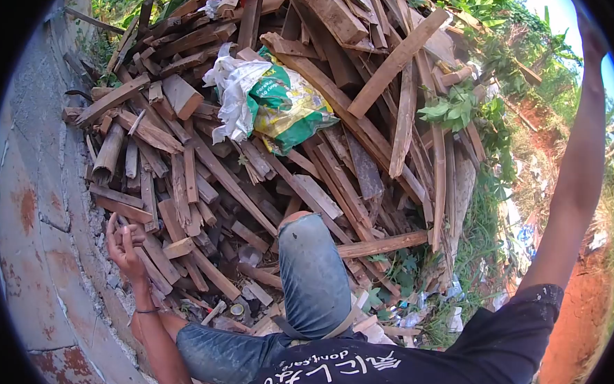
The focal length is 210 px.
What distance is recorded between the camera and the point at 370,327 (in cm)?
72.2

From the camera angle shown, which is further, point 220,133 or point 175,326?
point 220,133

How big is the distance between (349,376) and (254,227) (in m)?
1.06

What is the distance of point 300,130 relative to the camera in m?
0.69

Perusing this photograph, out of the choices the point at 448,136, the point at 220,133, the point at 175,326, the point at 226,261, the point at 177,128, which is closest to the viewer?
the point at 175,326

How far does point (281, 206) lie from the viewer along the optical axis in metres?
1.31

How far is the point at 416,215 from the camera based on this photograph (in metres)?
1.36

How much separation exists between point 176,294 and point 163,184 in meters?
0.53

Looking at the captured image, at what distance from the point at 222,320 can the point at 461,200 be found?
1300mm

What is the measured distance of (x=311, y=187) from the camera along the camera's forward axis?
3.050 ft

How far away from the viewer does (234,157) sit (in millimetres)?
1131

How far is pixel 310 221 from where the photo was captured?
383mm

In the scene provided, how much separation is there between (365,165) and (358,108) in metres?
0.24

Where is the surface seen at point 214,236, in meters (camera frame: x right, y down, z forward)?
(-0.487, 0.230, 1.026)

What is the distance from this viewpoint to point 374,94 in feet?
2.11

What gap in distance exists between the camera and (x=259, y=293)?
109.4 centimetres

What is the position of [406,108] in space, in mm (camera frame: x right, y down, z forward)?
(323, -276, 607)

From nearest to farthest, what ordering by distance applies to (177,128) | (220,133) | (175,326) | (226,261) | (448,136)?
(175,326) < (220,133) < (177,128) < (448,136) < (226,261)

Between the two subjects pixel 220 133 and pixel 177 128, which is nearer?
pixel 220 133

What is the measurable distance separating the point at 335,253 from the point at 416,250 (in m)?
0.94

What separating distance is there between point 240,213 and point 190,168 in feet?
1.45

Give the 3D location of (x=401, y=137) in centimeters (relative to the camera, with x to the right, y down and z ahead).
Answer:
(29.8, -17.6, 61.3)

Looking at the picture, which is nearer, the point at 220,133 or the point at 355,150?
the point at 220,133
